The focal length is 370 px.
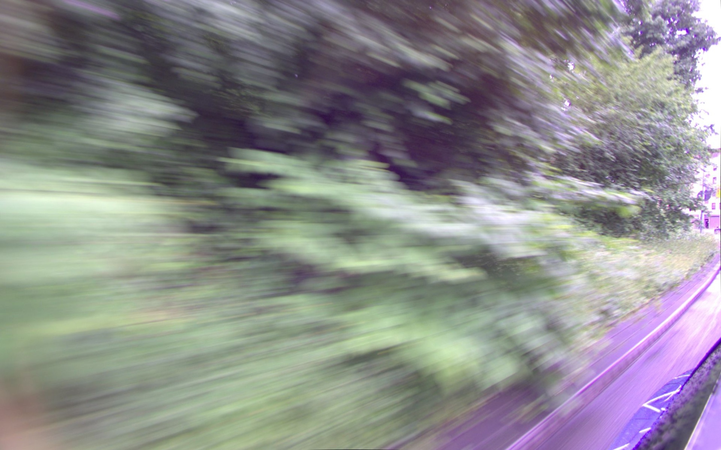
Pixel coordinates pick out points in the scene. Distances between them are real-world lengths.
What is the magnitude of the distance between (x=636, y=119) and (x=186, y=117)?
44.6ft

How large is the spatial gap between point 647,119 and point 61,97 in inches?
621

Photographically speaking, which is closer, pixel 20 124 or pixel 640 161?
pixel 20 124

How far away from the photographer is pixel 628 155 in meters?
12.5

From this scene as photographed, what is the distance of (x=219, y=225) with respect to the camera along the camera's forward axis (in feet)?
14.9

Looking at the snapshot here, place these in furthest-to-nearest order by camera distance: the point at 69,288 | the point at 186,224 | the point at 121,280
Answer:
the point at 186,224 → the point at 121,280 → the point at 69,288

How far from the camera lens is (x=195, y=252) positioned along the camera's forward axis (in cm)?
423

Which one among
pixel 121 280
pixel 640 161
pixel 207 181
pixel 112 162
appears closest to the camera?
pixel 121 280

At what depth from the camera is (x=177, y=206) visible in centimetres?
410

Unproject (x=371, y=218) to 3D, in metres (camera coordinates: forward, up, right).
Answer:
(2.56, 0.01, 0.11)

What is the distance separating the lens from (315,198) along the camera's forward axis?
134 inches

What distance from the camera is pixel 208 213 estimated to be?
4113 mm

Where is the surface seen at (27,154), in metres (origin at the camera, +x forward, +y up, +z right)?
(3.21, 0.55, -2.83)

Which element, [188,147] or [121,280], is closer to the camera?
[121,280]

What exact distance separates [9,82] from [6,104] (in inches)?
8.1

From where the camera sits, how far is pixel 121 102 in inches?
155

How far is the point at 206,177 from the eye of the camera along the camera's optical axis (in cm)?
452

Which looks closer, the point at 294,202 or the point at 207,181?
the point at 294,202

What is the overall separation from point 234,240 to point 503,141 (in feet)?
11.3

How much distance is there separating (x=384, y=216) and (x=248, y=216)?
2.48 metres

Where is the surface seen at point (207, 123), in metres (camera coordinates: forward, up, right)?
(4.71, 1.19, -1.87)

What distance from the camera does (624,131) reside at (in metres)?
13.3

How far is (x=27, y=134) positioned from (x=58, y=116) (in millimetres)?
313
